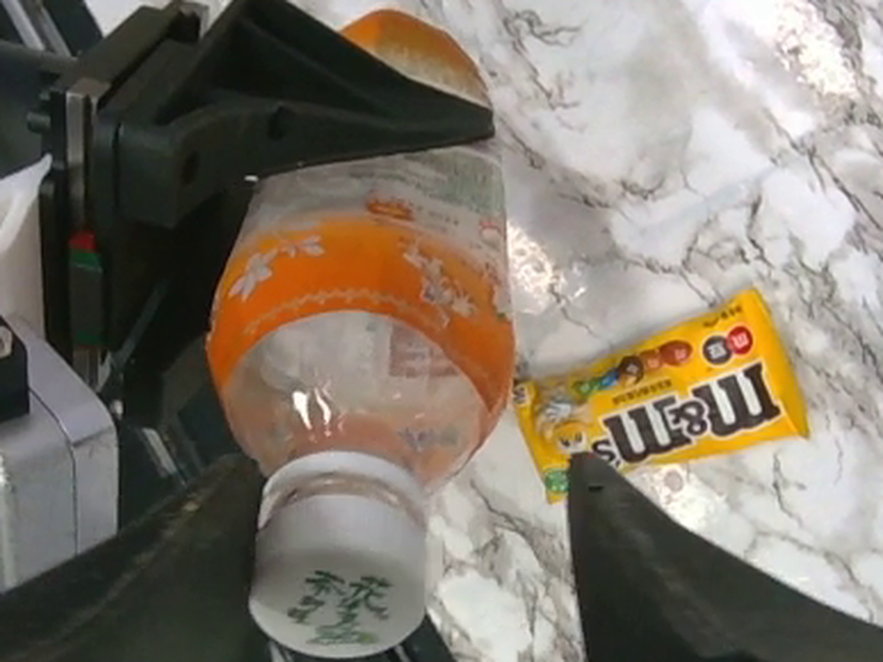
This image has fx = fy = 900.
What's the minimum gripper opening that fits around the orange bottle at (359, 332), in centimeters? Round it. 6
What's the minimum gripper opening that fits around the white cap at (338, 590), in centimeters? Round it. 3
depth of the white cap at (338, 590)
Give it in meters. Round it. 0.14
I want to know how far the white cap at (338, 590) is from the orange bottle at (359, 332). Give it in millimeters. 51
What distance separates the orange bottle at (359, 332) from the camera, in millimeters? 173
